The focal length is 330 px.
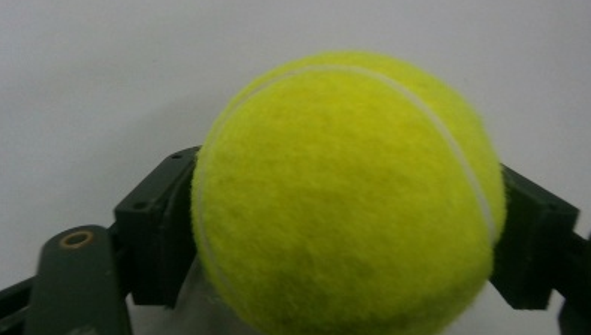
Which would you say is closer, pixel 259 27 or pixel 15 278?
pixel 15 278

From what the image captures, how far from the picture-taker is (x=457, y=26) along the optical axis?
0.510ft

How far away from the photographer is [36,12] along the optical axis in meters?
0.12

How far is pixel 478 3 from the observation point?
0.537 ft

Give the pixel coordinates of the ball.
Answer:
(347, 201)

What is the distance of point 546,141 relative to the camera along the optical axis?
0.14m

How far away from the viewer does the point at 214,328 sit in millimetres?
95

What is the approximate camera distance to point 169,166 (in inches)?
3.30

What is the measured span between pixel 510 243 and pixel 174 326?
9.2 centimetres

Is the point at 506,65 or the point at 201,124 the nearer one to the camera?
the point at 201,124

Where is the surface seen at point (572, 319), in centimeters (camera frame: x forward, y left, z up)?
(6.7, -5.6, -3.1)

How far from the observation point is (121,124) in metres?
0.11

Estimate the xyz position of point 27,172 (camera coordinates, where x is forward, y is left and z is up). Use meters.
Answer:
(0.099, 0.083, -0.002)

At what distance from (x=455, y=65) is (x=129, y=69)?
137 millimetres

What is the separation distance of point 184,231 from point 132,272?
14mm

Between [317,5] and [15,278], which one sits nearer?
[15,278]

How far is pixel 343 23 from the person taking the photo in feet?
0.47

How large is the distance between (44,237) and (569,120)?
0.21m
